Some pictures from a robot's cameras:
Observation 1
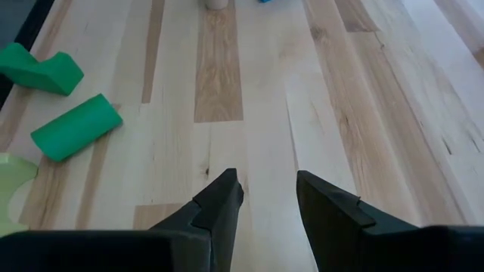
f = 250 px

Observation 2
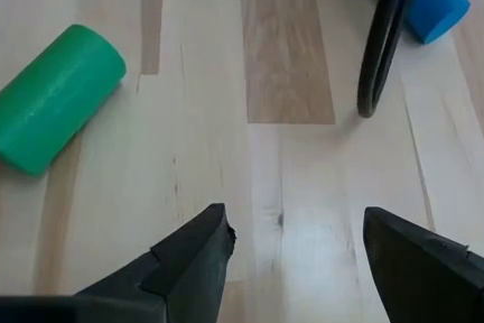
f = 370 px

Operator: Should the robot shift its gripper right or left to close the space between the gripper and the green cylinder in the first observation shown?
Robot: Left
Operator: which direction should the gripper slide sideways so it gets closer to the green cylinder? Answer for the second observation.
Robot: Left
